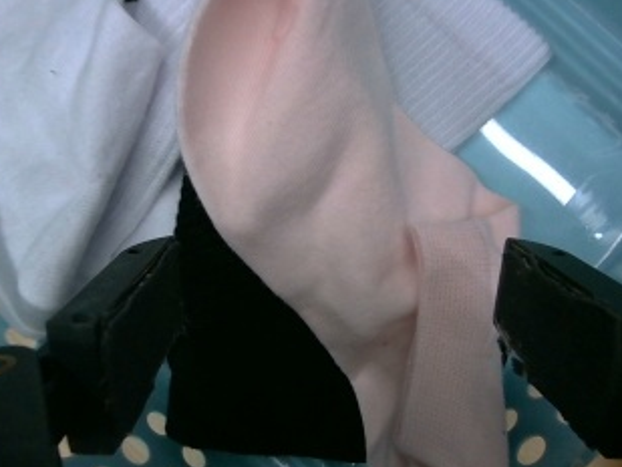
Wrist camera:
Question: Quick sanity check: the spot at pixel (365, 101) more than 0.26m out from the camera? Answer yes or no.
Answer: no

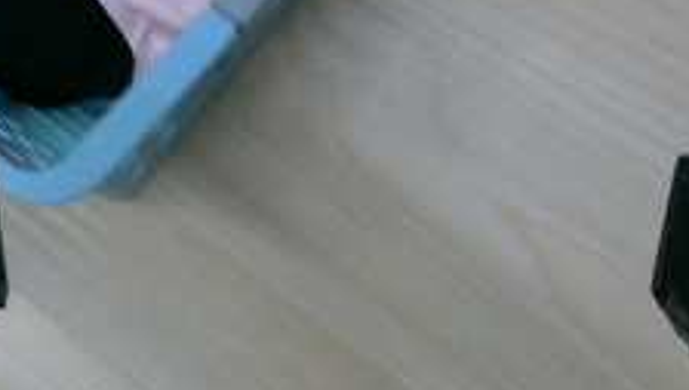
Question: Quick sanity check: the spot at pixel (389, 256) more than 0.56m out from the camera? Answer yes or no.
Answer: no

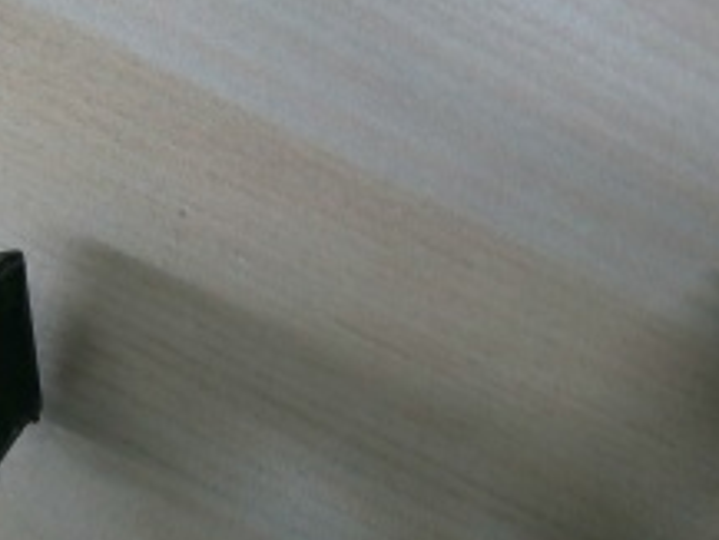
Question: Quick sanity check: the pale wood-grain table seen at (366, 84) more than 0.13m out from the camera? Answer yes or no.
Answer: no

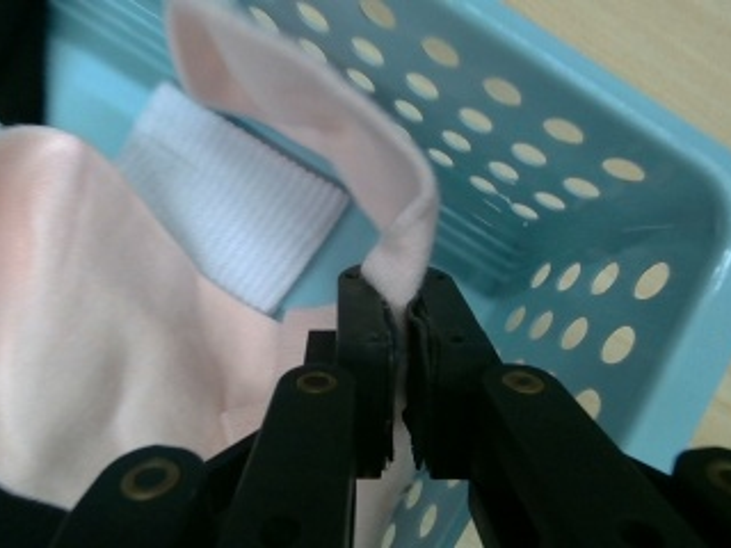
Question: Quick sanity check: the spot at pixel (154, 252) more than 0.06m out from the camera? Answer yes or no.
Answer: yes

